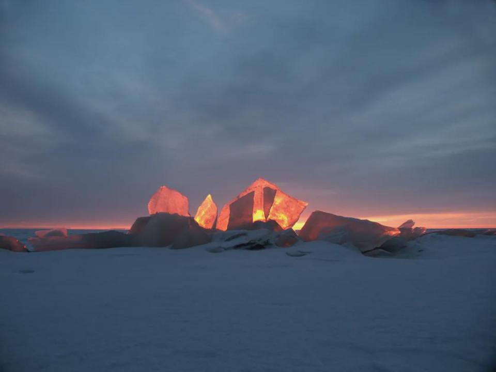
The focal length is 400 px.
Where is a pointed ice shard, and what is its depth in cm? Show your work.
Pixel: (263, 207)
Edges: (221, 211), (307, 203)
Apparent span = sqrt((307 - 221)^2 + (211 - 203)^2) = 86 px
True span: about 88.0 cm
Depth = focal length * true span / apparent span = 400 * 88.0 / 86 = 409.3 cm
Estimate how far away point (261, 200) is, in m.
3.98
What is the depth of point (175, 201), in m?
3.66
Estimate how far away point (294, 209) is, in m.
4.06
